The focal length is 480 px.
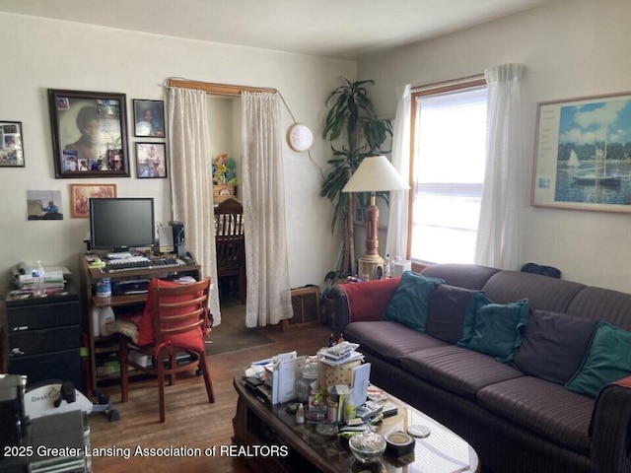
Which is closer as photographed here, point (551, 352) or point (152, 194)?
point (551, 352)

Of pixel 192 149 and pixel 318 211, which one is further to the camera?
pixel 318 211

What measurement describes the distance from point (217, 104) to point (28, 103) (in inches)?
128

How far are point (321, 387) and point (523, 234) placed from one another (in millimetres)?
1952

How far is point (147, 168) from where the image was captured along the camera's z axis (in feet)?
12.7

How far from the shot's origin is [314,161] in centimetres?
469

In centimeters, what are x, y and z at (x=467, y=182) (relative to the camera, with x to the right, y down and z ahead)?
(118, -42, 371)

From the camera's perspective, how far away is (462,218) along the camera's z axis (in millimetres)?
3771

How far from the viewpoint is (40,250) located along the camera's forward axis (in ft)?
11.7

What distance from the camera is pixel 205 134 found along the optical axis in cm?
403

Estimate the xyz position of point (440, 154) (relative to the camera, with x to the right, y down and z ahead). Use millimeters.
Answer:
(1028, -679, 3953)

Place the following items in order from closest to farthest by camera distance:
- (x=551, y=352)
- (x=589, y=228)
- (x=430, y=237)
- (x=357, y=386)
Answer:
(x=357, y=386) < (x=551, y=352) < (x=589, y=228) < (x=430, y=237)

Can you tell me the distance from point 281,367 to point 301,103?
3.00m

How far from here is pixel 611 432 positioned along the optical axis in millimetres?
1817

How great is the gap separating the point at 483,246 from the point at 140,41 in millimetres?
3055

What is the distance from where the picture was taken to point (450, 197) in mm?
3879

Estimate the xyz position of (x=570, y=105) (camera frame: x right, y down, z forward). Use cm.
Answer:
(158, -81, 297)

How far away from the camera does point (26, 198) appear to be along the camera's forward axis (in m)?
3.48

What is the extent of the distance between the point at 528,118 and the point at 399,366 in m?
1.86

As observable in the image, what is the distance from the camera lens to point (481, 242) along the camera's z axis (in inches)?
135

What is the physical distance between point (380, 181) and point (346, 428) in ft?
6.81

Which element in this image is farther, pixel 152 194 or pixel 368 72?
pixel 368 72

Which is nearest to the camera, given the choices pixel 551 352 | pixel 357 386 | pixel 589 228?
pixel 357 386
